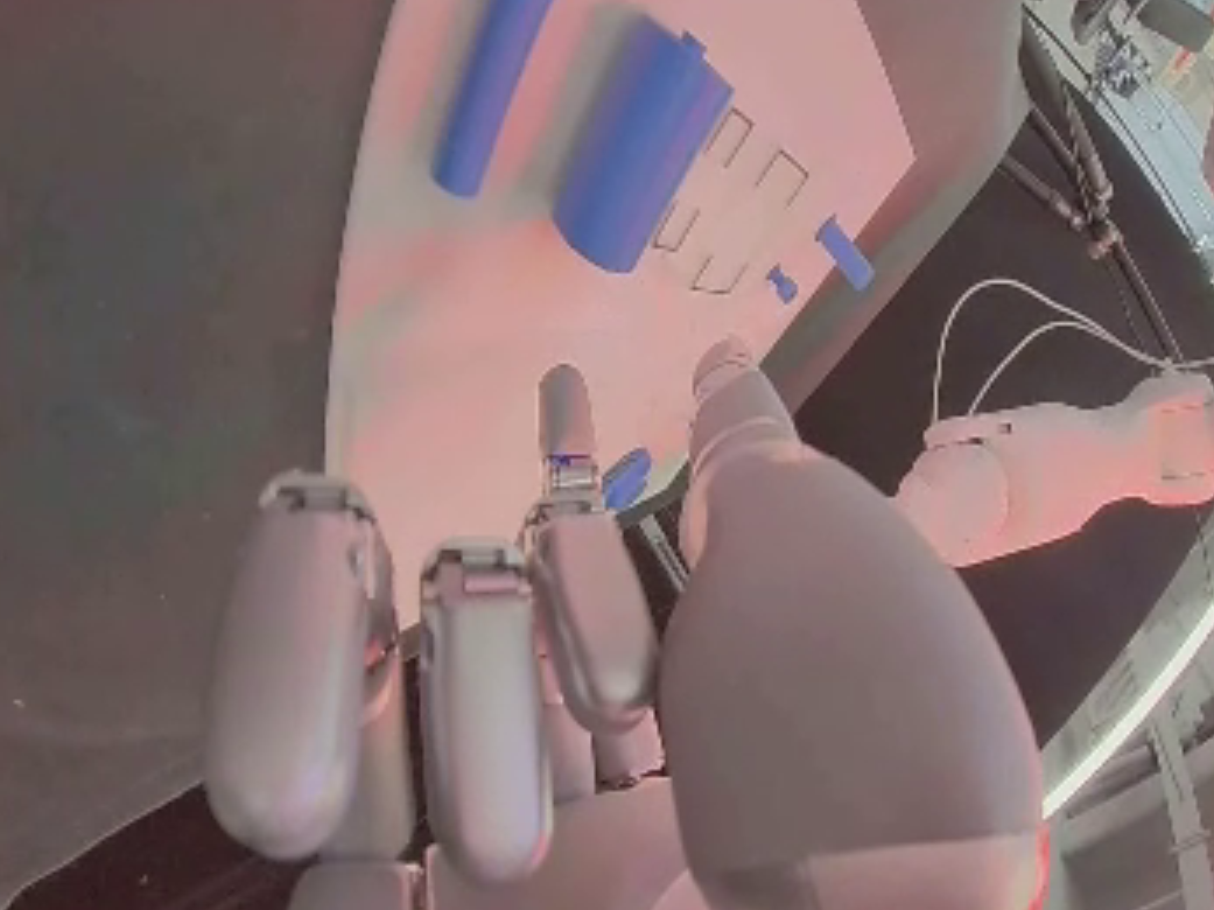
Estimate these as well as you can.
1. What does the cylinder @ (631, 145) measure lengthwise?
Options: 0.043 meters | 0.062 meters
0.062 meters
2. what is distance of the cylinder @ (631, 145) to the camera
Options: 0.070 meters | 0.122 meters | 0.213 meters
0.122 meters
